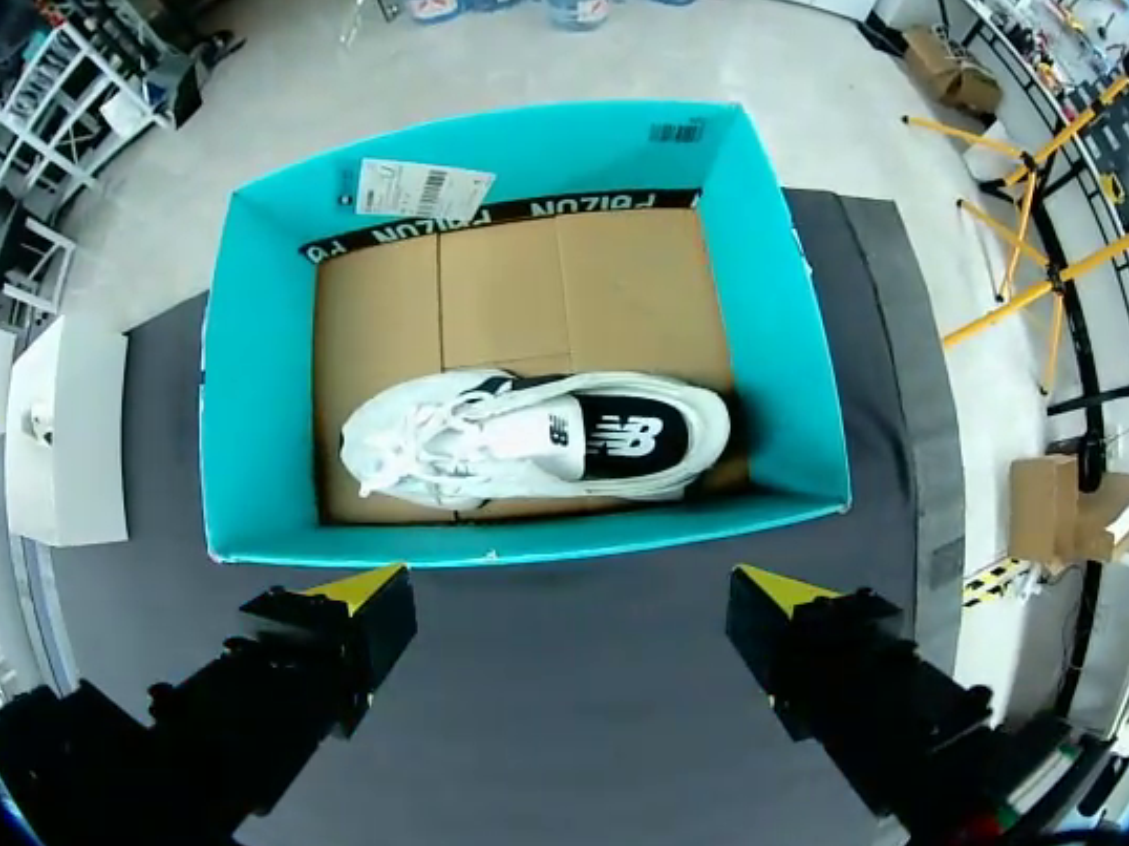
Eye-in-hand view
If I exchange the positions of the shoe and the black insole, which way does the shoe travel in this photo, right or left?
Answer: right
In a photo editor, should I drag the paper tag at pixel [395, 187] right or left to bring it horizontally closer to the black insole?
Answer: right
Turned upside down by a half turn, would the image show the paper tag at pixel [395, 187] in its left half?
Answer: no
